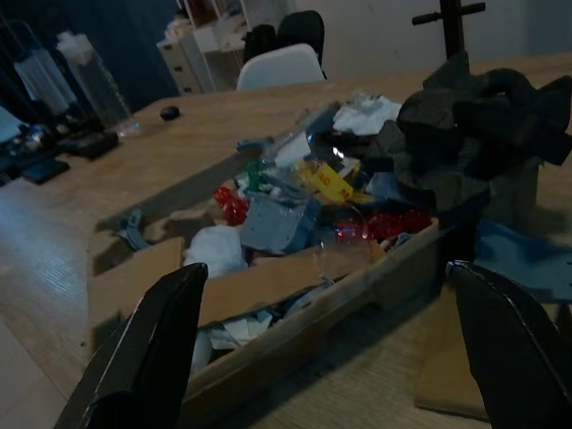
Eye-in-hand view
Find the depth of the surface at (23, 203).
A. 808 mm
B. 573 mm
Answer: A. 808 mm
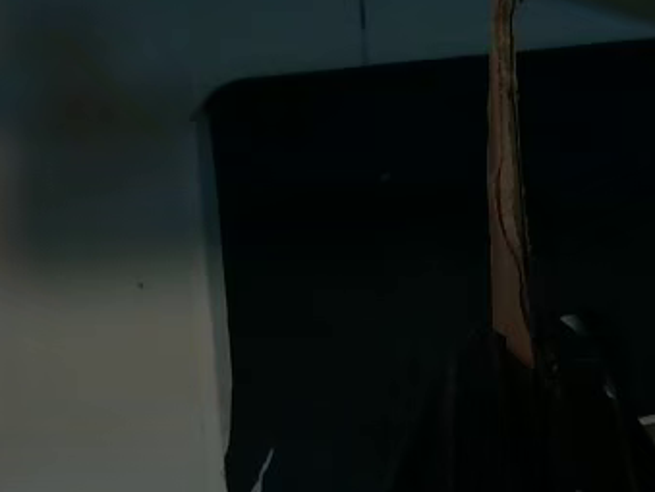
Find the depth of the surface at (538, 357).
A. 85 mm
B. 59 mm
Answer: A. 85 mm
